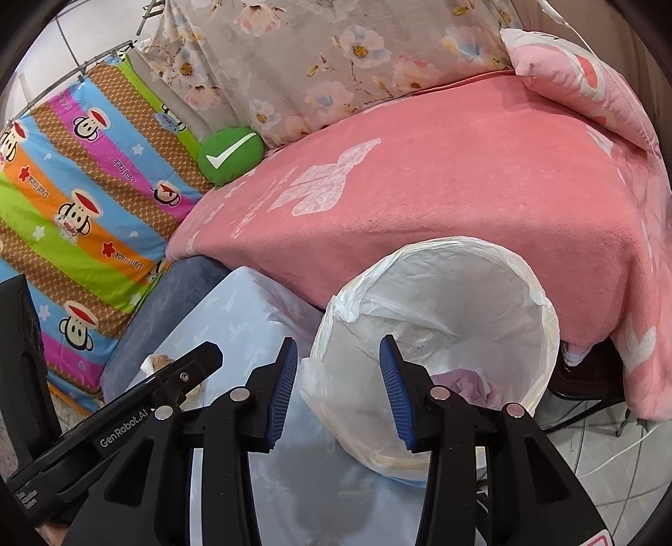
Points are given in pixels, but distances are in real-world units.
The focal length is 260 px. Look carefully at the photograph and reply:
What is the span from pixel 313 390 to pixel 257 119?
3.989ft

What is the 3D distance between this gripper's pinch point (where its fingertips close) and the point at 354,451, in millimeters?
113

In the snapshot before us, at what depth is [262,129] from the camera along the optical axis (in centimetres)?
106.0

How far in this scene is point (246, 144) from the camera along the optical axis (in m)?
1.110

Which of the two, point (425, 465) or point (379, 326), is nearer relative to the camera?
point (425, 465)

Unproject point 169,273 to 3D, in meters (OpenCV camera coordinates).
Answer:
(-0.726, -0.036, 0.954)

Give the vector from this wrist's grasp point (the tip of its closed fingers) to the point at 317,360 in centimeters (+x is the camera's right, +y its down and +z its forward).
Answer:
(-2.3, 4.5, 13.2)

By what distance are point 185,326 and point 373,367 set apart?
0.444 metres

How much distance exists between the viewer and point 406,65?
0.605 metres

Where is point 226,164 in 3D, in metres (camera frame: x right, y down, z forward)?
(-0.555, -0.583, 1.116)

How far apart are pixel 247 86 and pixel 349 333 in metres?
1.134

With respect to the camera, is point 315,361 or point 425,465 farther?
point 315,361

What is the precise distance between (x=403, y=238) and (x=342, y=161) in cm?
31.3

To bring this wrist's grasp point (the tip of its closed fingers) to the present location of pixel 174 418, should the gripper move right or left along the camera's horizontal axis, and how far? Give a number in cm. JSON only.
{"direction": "left", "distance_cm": 5.3}

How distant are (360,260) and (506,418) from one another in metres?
0.362

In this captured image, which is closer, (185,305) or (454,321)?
(454,321)

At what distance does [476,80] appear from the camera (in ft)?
1.745

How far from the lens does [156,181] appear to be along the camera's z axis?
93.4cm

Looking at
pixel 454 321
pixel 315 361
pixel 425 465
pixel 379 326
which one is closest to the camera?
pixel 425 465

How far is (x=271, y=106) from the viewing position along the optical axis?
3.054 ft

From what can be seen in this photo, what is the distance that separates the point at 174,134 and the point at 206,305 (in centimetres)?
106.1

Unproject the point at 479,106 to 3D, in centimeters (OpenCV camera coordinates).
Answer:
(31.5, -38.9, 41.4)

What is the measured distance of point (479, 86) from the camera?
1.627ft

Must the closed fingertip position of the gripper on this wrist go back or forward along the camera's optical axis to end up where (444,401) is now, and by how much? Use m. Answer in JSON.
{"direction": "back", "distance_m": 0.056}

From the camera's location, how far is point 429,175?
347 millimetres

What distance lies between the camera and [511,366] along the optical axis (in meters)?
0.282

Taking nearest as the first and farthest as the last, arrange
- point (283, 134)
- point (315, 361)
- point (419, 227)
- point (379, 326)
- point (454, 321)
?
point (315, 361)
point (419, 227)
point (379, 326)
point (454, 321)
point (283, 134)
